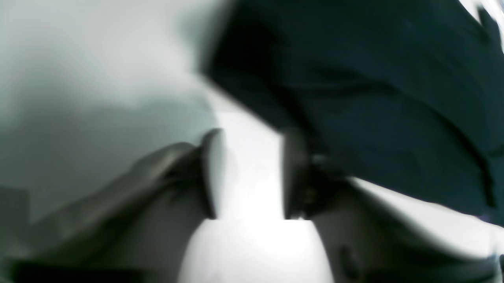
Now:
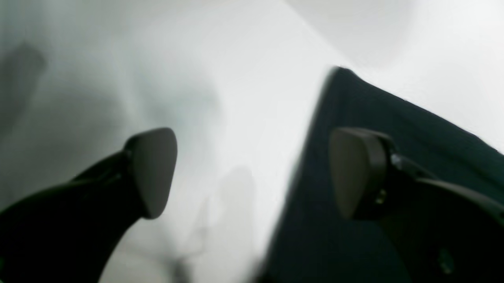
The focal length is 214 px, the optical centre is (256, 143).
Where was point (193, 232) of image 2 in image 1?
[72, 40]
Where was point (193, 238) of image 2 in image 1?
[74, 49]
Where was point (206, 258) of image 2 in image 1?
[101, 82]
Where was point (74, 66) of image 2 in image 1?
out of view
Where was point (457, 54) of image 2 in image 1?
out of view
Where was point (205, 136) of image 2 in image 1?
out of view
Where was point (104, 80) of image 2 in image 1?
out of view
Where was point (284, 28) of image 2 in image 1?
out of view
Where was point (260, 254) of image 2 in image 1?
[190, 86]
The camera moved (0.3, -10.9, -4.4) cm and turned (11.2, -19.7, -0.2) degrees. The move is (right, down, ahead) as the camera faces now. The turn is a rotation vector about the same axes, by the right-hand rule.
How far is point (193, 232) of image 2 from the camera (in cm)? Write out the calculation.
In image 1: (72, 40)
Lens distortion: small
Without the rotation = (72, 40) rotated by (-11.2, 19.7, 0.2) degrees = (181, 101)
Parallax in y = 101 - 232 = -131 px
Pixels from centre = 101 - 143 = -42 px
Depth = (focal length · move down - pixels from centre · move ahead) / parallax = (214 · (-10.9) - (-42) · (-4.4)) / (-131) = (-2332.6 - 184.8) / (-131) = -2517.4 / (-131) = 19.2 cm
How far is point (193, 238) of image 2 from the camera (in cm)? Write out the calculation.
In image 1: (74, 49)
Lens distortion: small
Without the rotation = (74, 49) rotated by (-11.2, 19.7, 0.2) degrees = (181, 107)
Parallax in y = 107 - 238 = -131 px
Pixels from centre = 107 - 143 = -36 px
Depth = (focal length · move down - pixels from centre · move ahead) / parallax = (214 · (-10.9) - (-36) · (-4.4)) / (-131) = (-2332.6 - 158.4) / (-131) = -2491 / (-131) = 19.0 cm
